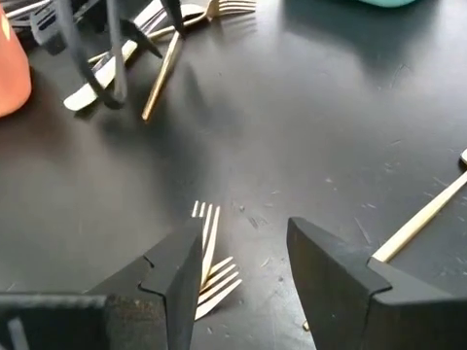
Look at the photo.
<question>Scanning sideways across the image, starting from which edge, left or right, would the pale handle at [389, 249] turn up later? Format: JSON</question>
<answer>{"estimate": "left"}</answer>
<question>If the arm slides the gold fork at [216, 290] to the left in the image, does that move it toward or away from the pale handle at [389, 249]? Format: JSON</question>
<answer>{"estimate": "away from"}</answer>
